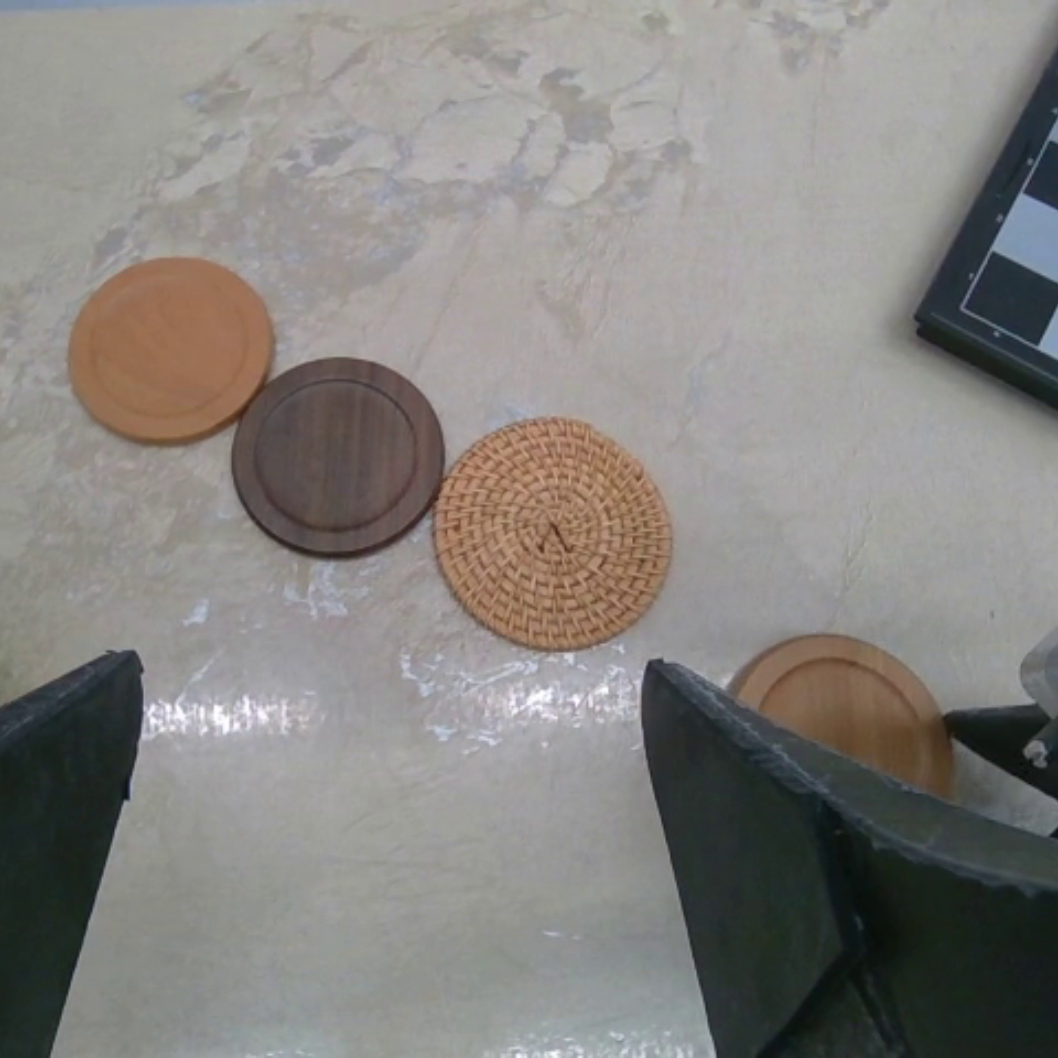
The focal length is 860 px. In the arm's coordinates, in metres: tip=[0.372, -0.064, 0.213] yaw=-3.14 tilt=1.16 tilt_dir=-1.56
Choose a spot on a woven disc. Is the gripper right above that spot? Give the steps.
Woven disc: pixel (552, 538)
Going straight down, the gripper lands at: (417, 757)
Error right in the picture ≈ 0.055 m
Error up in the picture ≈ 0.087 m
Picture right, in the arm's axes = (cos(yaw), sin(yaw)) = (cos(-3.14), sin(-3.14)) = (-1.000, -0.002)
Picture up, in the arm's axes = (-sin(yaw), cos(yaw)) = (0.002, -1.000)
Move = error right × picture right + error up × picture up = 0.055 × (-1.000, -0.002) + 0.087 × (0.002, -1.000) = (-0.055, -0.087) m
Target = tip + move = (0.372, -0.064) + (-0.055, -0.087) = (0.317, -0.151) m
Length of the move = √((-0.055)² + (-0.087)²) = 0.103 m
Lined up (within 0.02 m)? 0.103 ≥ 0.02, so no
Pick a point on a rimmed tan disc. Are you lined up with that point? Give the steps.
Rimmed tan disc: pixel (170, 340)
Going straight down, the gripper lands at: (417, 757)
Error right in the picture ≈ -0.110 m
Error up in the picture ≈ 0.177 m
Picture right, in the arm's axes = (cos(yaw), sin(yaw)) = (cos(-3.14), sin(-3.14)) = (-1.000, -0.002)
Picture up, in the arm's axes = (-sin(yaw), cos(yaw)) = (0.002, -1.000)
Move = error right × picture right + error up × picture up = -0.110 × (-1.000, -0.002) + 0.177 × (0.002, -1.000) = (0.110, -0.177) m
Target = tip + move = (0.372, -0.064) + (0.110, -0.177) = (0.482, -0.241) m
Length of the move = √(0.110² + (-0.177)²) = 0.208 m
Lined up (within 0.02 m)? 0.208 ≥ 0.02, so no
